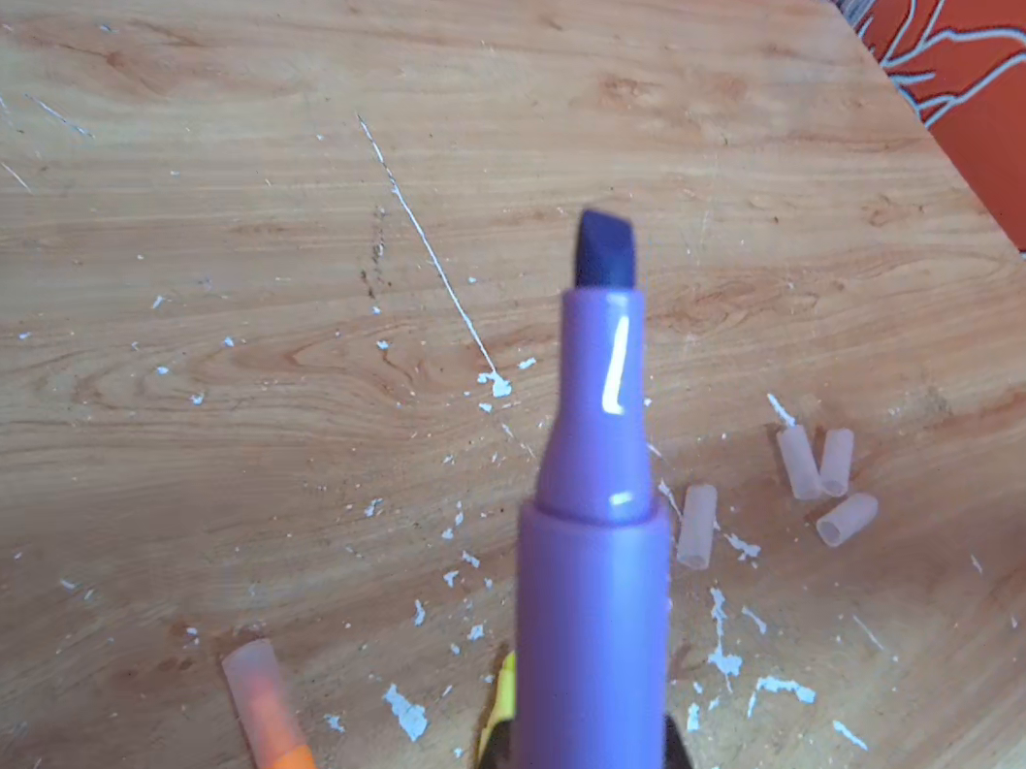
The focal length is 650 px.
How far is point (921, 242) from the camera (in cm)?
54.2
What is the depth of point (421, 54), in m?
0.416
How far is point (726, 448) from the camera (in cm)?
35.4
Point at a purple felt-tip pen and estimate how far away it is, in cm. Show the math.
Position in the image: (594, 527)
Endpoints: (517, 593), (667, 597)
Size in the image = sqrt((667 - 517)**2 + (597 - 593)**2) = 150 px
True size ~ 1.4 cm
Distance = focal length * true size / size in the image = 650 * 1.4 / 150 = 6.1 cm
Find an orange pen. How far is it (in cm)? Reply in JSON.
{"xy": [284, 760], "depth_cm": 20.8}
